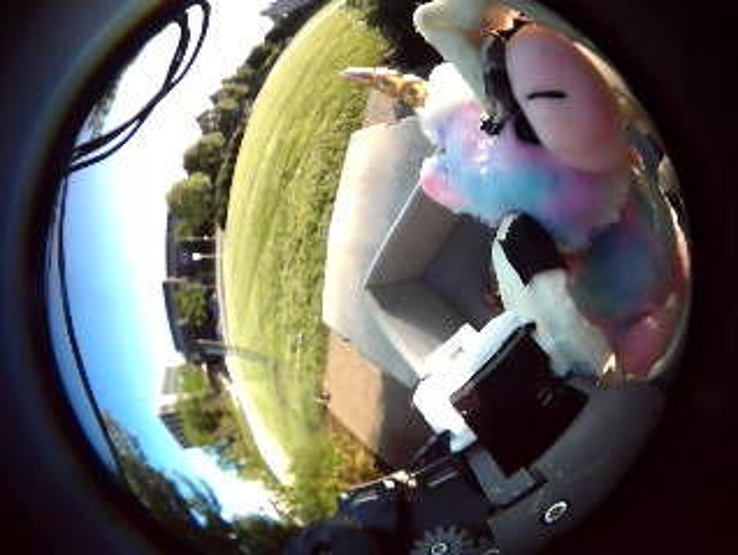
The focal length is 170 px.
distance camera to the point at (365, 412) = 50.1 inches
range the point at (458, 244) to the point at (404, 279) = 4.1 inches
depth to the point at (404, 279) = 9.8 inches
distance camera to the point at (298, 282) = 69.6 inches
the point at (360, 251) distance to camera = 16.5 inches
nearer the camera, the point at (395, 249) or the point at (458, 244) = the point at (395, 249)
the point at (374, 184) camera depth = 14.8 inches
